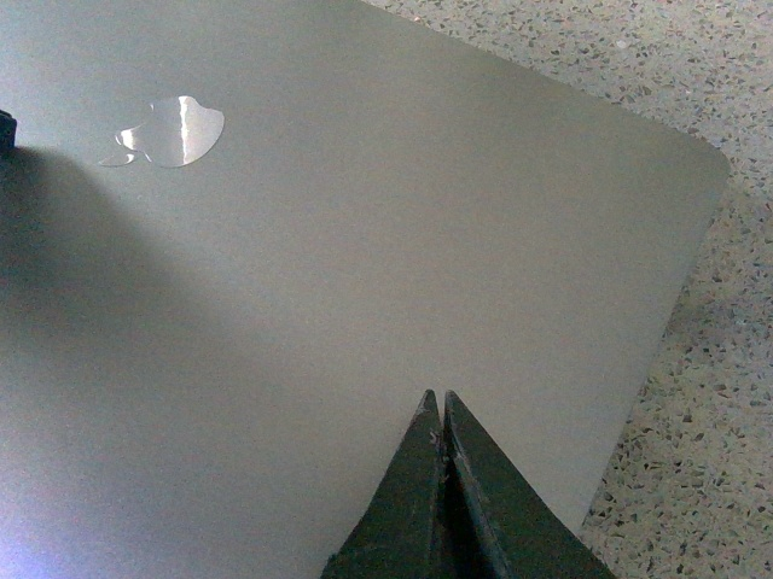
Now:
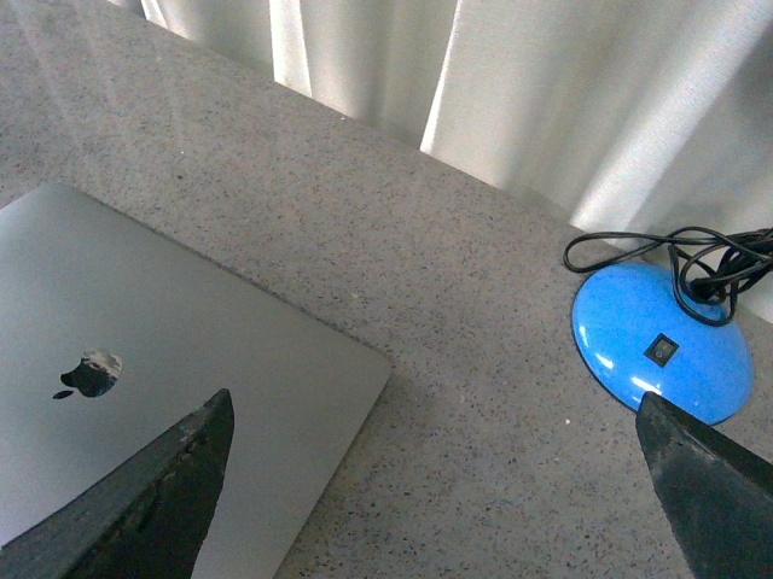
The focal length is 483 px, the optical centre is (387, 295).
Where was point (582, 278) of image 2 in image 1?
out of view
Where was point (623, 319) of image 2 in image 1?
out of view
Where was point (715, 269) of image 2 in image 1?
out of view
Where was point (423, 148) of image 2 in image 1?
out of view
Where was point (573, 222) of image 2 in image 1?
out of view
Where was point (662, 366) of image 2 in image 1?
out of view
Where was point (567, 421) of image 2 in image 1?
out of view
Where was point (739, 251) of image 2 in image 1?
out of view
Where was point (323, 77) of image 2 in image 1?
out of view
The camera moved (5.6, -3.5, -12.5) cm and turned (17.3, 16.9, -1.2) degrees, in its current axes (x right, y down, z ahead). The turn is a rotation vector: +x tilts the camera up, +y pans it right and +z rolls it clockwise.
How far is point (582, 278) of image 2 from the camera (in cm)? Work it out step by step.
Same point in image 1: out of view, so can't triangulate
Depth by eye ≈ 39.5 cm
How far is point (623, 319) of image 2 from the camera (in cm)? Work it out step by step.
Same point in image 1: out of view, so can't triangulate
Depth by eye ≈ 34.8 cm
